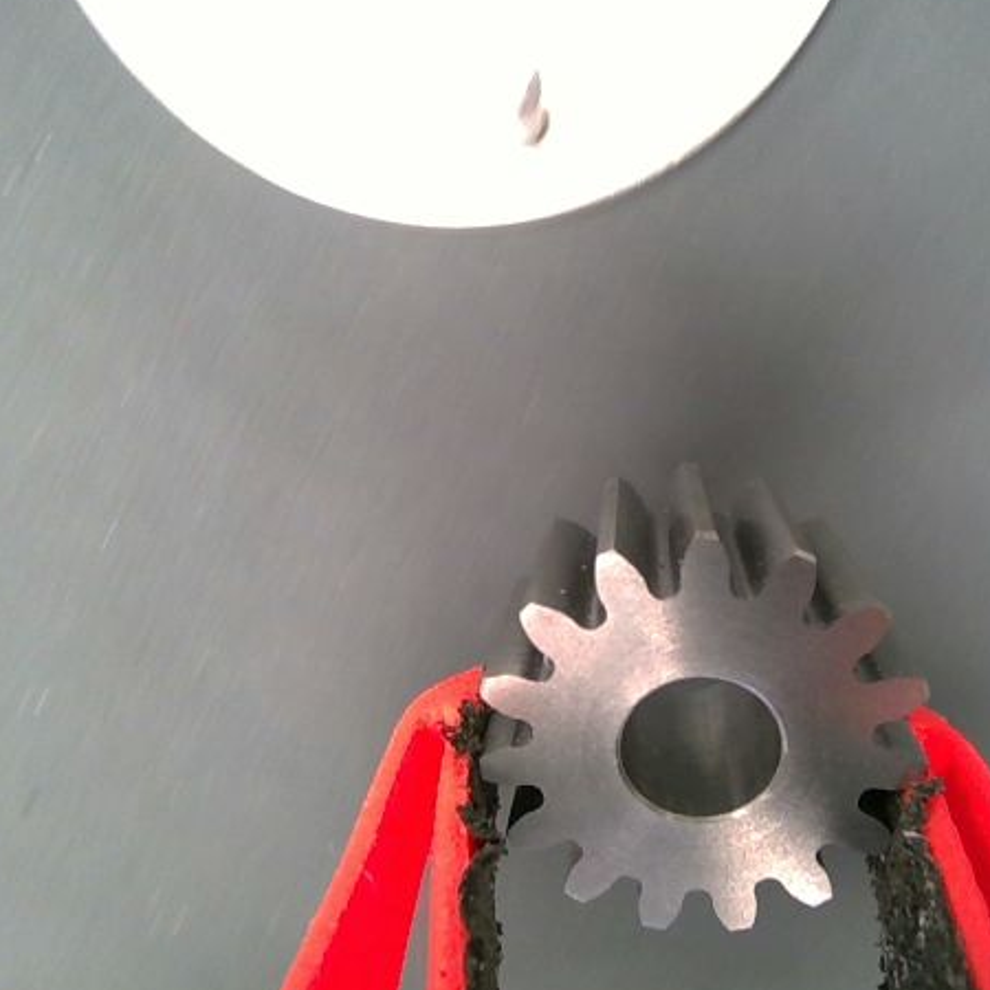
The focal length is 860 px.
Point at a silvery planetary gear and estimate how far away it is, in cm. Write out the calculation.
Location: (696, 727)
Endpoints: (520, 621), (876, 789)
Size in the image = √((876 - 520)² + (789 - 621)²) = 394 px
True size ≈ 3.7 cm
Distance from the camera = focal length · true size / size in the image = 860 · 3.7 / 394 = 8.1 cm
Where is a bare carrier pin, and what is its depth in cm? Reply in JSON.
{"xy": [535, 108], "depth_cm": 13.5}
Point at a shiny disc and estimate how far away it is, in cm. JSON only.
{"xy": [447, 78], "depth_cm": 13.4}
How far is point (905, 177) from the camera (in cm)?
14.8
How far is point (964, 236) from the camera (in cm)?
15.0
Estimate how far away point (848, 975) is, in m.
0.174
